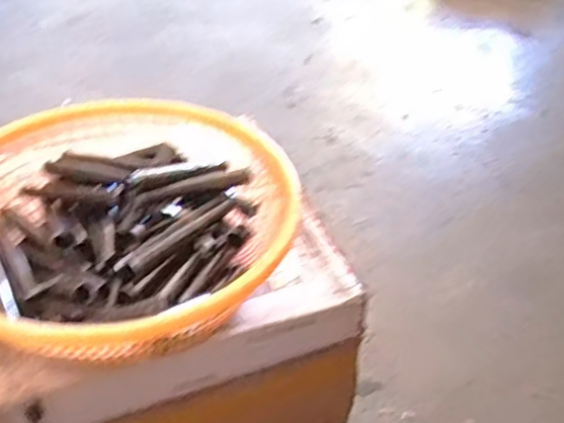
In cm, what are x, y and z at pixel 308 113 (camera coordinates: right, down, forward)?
(7.5, -26.5, 169.4)

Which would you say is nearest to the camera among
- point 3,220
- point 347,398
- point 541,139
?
point 3,220

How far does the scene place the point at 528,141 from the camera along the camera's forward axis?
158.2 centimetres

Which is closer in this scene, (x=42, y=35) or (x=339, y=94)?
(x=339, y=94)

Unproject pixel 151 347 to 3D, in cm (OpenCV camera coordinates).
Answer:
(-12.9, 13.6, 62.3)

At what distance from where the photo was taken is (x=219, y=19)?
2088 millimetres

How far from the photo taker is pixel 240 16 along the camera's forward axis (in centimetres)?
206.0

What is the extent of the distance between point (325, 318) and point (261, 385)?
140 millimetres

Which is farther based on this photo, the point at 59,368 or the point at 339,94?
the point at 339,94

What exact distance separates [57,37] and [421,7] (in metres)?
1.173

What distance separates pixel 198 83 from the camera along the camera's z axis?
1848 mm

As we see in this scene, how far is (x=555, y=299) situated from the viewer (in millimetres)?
1150

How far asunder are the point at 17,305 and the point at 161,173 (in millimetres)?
213

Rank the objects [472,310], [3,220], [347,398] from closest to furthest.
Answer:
[3,220]
[347,398]
[472,310]

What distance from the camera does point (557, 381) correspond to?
102.5 centimetres

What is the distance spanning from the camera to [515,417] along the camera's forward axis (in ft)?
3.177

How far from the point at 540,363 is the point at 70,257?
0.790 meters

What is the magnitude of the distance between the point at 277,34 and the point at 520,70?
749 mm

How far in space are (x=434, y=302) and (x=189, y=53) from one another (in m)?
1.083

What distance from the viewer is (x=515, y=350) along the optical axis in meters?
1.070

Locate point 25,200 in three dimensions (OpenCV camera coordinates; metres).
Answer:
(-0.316, -0.013, 0.788)

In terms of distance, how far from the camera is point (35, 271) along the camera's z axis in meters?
0.718

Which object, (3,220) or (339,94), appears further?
(339,94)
